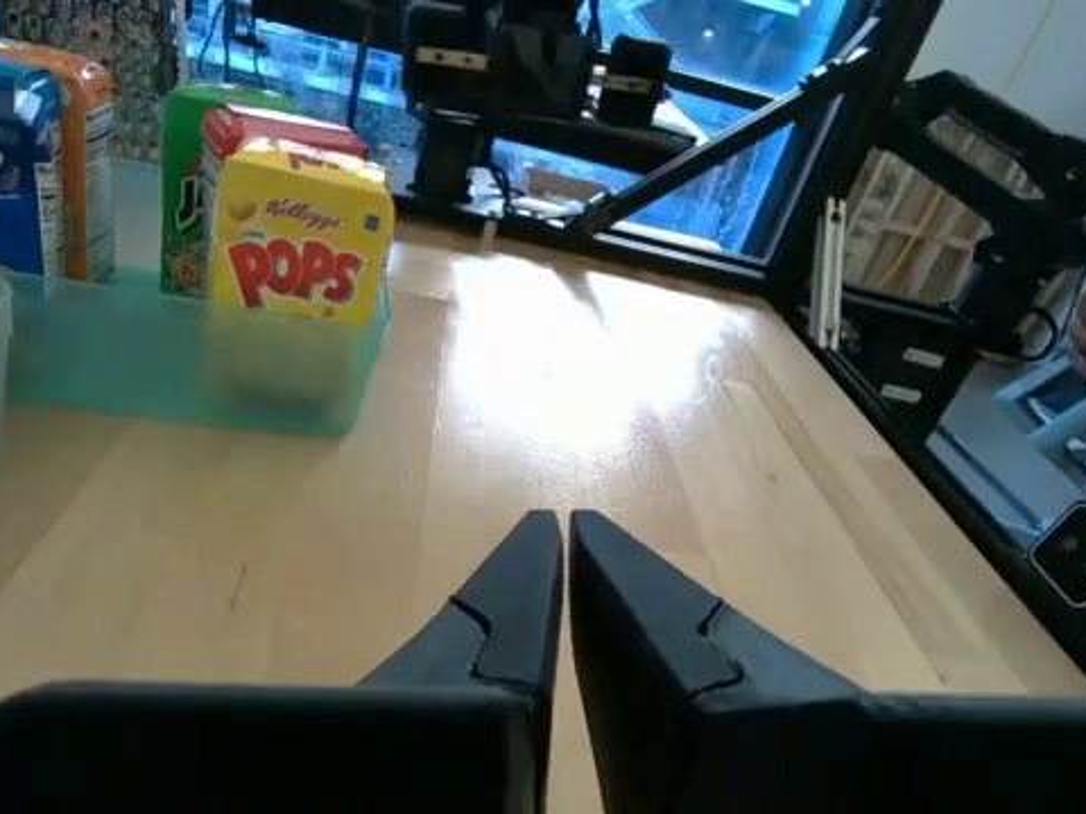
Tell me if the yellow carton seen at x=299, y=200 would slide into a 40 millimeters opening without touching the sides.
no
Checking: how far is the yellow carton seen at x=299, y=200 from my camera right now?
318 millimeters
